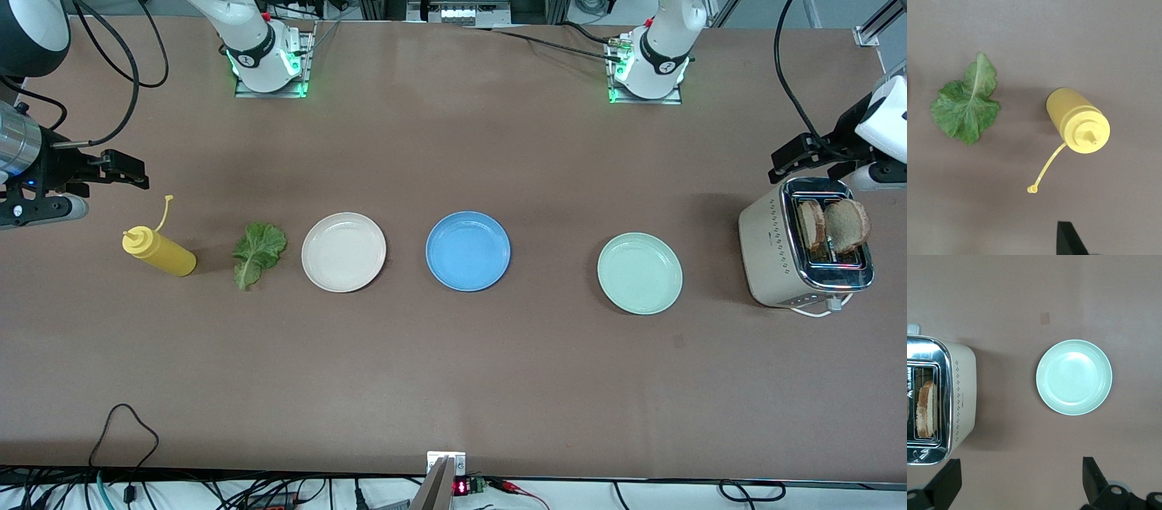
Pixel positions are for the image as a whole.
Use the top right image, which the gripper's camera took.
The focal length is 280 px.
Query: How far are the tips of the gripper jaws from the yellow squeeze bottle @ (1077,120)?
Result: 248 mm
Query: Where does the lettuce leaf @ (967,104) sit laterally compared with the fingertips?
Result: 39 mm to the left
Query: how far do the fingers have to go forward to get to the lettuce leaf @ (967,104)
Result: 360 mm
